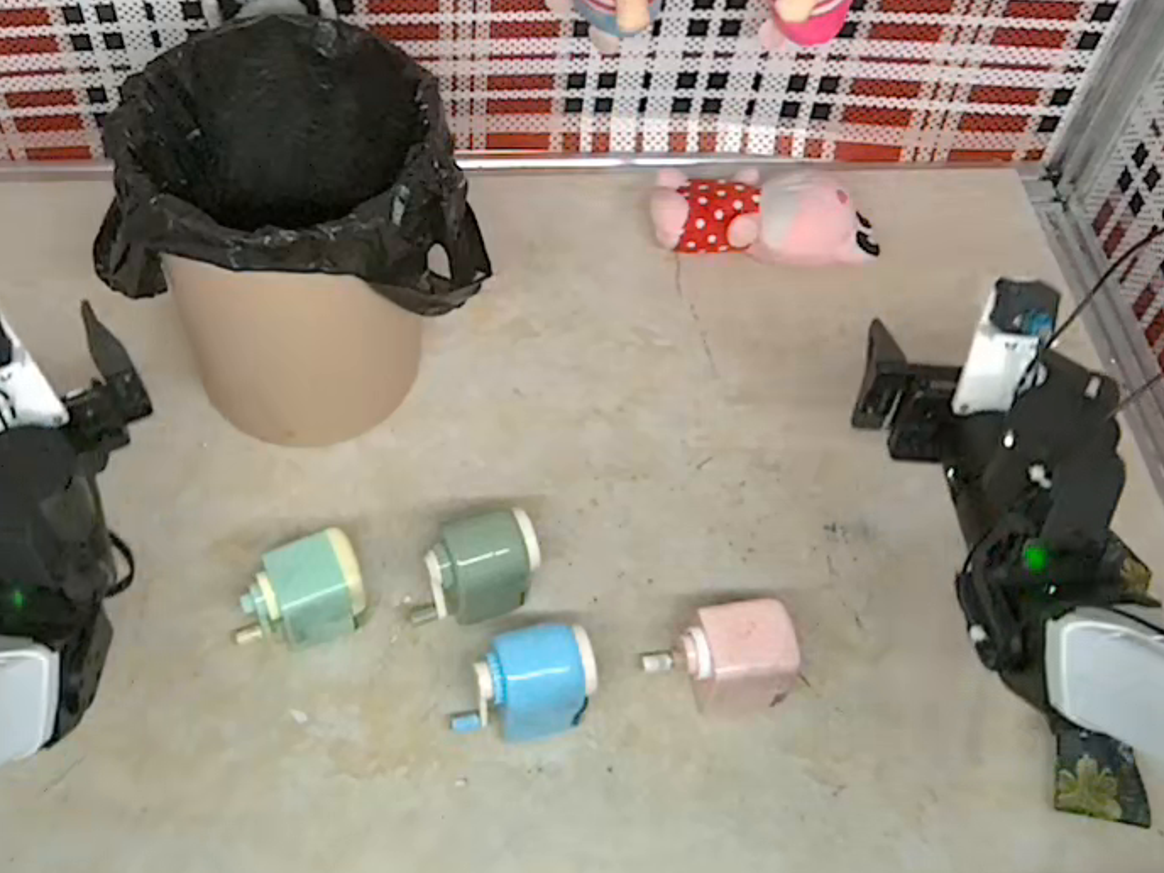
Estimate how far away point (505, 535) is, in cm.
89.9
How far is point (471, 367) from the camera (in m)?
1.090
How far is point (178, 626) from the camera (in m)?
0.933
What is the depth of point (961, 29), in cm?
117.3
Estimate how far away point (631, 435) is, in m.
1.051
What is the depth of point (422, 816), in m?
0.846
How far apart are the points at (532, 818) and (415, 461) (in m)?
0.295
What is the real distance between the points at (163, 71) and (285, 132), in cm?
12.4
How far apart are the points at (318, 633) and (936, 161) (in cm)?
80.0
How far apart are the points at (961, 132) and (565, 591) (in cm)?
65.9
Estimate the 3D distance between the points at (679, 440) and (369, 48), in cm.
41.6
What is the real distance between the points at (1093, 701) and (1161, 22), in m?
0.716
